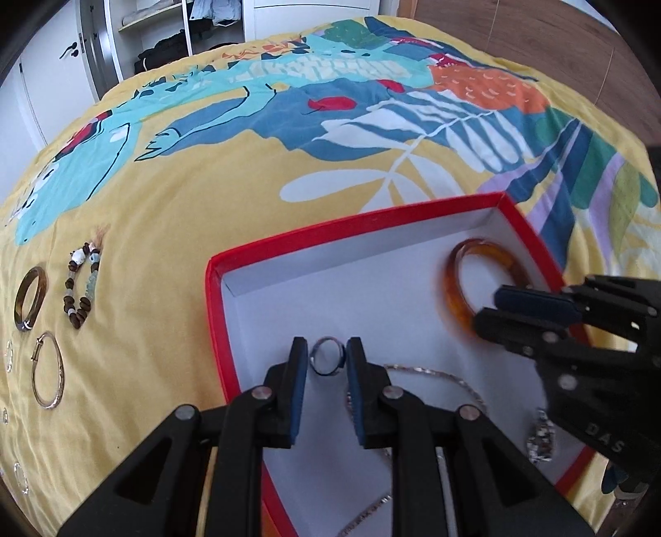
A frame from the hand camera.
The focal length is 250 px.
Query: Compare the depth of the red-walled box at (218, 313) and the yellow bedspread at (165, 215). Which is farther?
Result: yellow bedspread
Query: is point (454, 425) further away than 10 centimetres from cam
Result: No
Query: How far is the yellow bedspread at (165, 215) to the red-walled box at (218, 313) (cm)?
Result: 12.2
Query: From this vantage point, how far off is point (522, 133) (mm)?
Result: 258
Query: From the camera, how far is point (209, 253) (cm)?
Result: 15.3
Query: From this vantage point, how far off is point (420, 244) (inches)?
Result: 6.3
